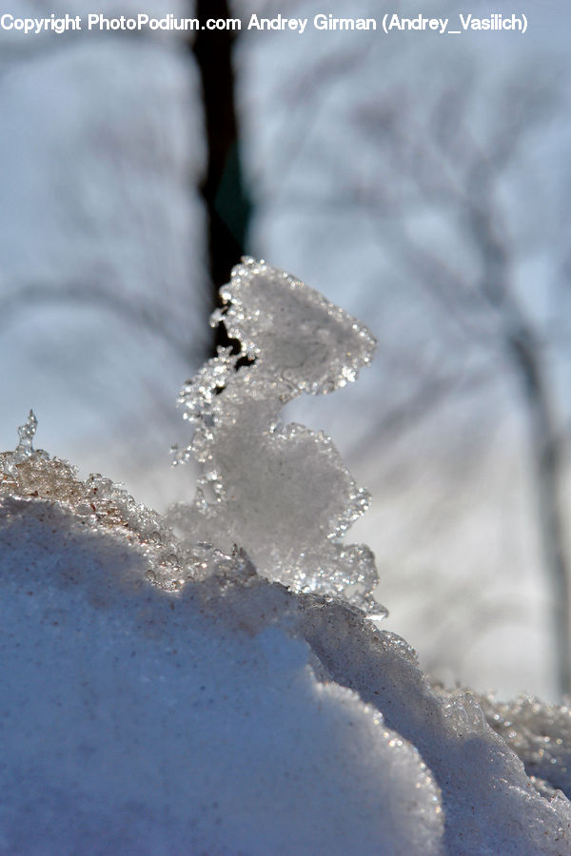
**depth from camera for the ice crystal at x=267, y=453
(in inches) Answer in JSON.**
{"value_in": 12.6}

